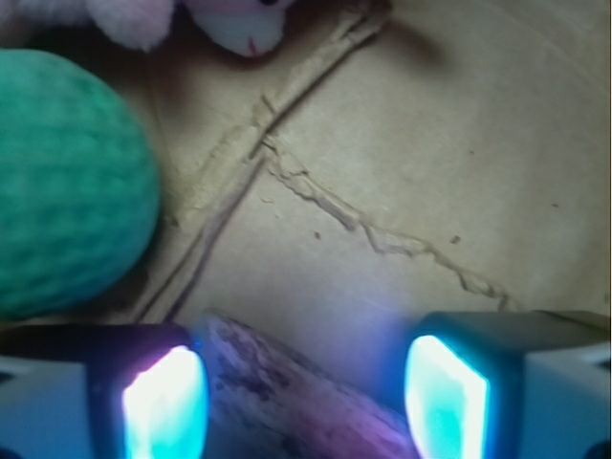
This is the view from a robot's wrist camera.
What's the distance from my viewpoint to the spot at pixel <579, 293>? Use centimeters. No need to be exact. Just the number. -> 7
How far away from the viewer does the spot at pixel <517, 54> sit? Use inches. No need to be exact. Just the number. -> 3
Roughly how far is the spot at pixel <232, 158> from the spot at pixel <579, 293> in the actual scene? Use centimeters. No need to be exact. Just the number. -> 8
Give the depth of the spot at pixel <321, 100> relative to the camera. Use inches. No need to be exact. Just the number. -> 3
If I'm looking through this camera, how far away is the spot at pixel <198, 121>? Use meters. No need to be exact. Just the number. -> 0.07
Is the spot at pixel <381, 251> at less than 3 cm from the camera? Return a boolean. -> false
